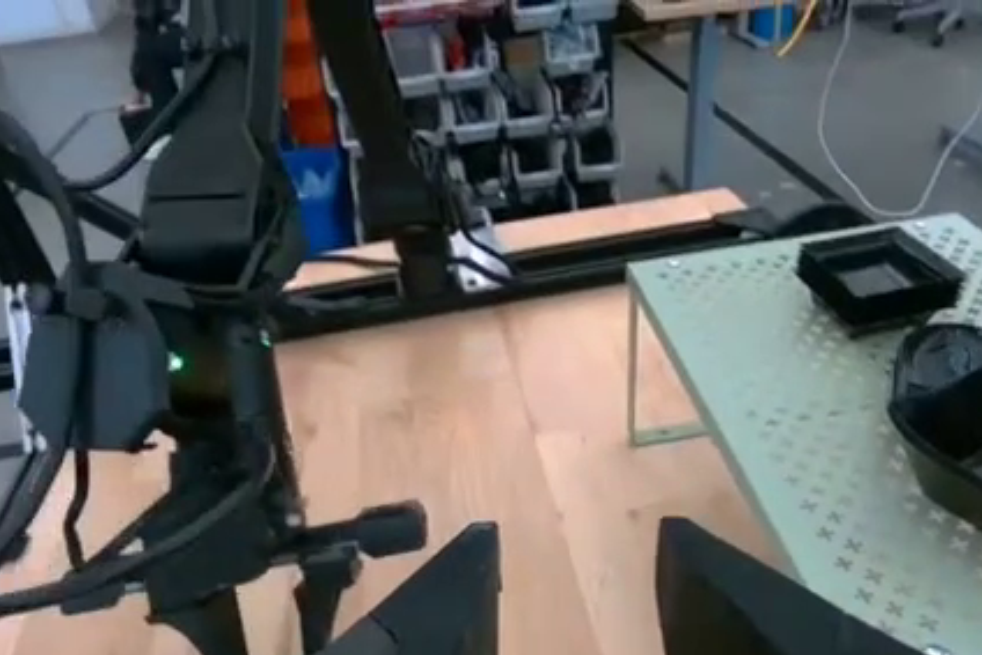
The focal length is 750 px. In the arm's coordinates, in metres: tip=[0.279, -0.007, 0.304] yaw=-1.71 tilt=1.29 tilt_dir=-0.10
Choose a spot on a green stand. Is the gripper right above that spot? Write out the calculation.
Green stand: at (867, 498)
Going straight down, the gripper lands: below the picture
Offset right in the picture ≈ 0.128 m
Offset up in the picture ≈ 0.159 m
Picture right, in the arm's axes = (cos(yaw), sin(yaw)) = (cos(-1.71), sin(-1.71)) = (-0.139, -0.990)
Picture up, in the arm's axes = (-sin(yaw), cos(yaw)) = (0.990, -0.139)
Move = offset right · picture right + offset up · picture up = 0.128 · (-0.139, -0.990) + 0.159 · (0.990, -0.139) = (0.140, -0.149) m
Target = tip + move = (0.279, -0.007) + (0.140, -0.149) = (0.419, -0.156) m
Length of the move = √(0.140² + (-0.149)²) = 0.204 m
Lined up (within 0.02 m)? 0.204 ≥ 0.02, so no
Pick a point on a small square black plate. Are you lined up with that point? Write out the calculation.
Small square black plate: at (878, 278)
Going straight down, the gripper lands: below the picture
Offset right in the picture ≈ 0.180 m
Offset up in the picture ≈ 0.290 m
Picture right, in the arm's axes = (cos(yaw), sin(yaw)) = (cos(-1.71), sin(-1.71)) = (-0.139, -0.990)
Picture up, in the arm's axes = (-sin(yaw), cos(yaw)) = (0.990, -0.139)
Move = offset right · picture right + offset up · picture up = 0.180 · (-0.139, -0.990) + 0.290 · (0.990, -0.139) = (0.262, -0.219) m
Target = tip + move = (0.279, -0.007) + (0.262, -0.219) = (0.541, -0.226) m
Length of the move = √(0.262² + (-0.219)²) = 0.341 m
Lined up (within 0.02 m)? 0.341 ≥ 0.02, so no
